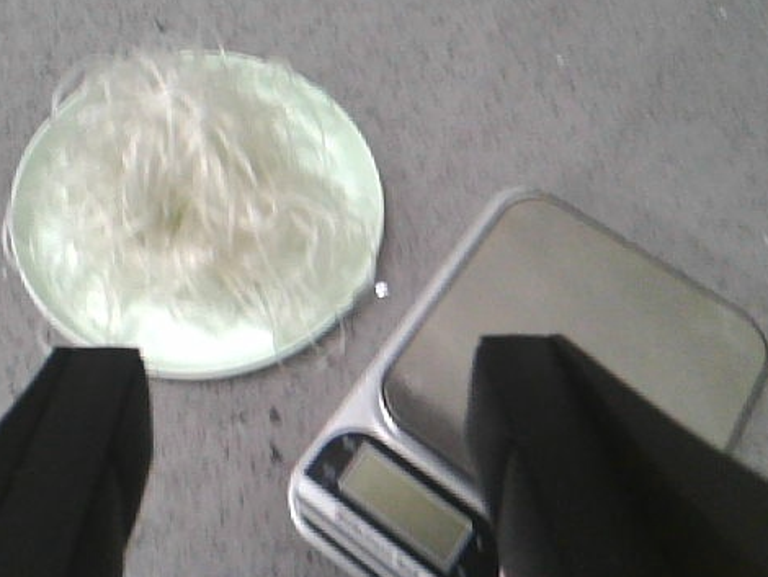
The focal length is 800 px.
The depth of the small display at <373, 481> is 33.9 centimeters.
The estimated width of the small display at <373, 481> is 2.2 centimeters.
